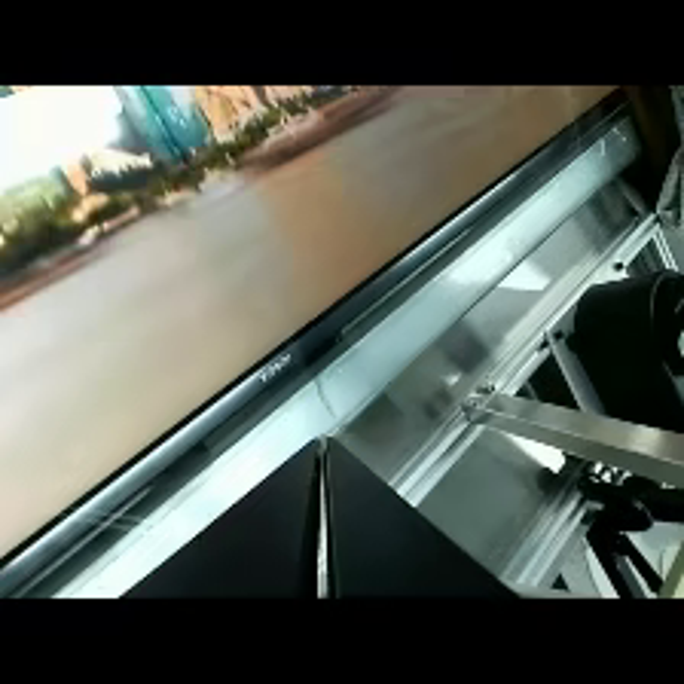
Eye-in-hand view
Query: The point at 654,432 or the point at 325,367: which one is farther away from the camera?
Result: The point at 325,367
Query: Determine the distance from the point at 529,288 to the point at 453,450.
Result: 19.5 cm
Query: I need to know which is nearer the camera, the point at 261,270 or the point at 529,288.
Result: The point at 261,270
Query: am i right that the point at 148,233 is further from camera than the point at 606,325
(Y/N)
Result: N
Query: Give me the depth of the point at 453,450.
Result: 54.2 cm
